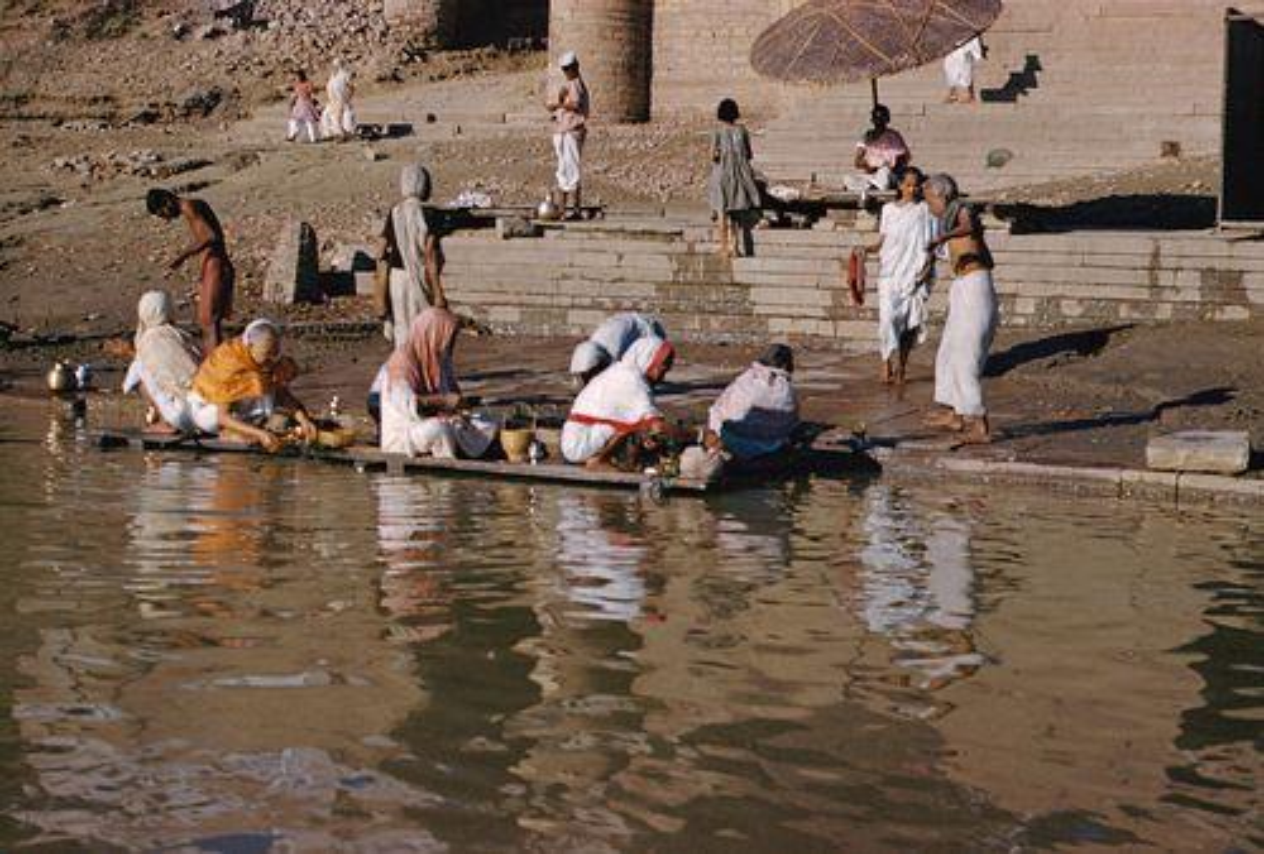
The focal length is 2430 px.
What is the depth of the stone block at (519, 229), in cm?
1954.7
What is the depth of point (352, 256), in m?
20.672
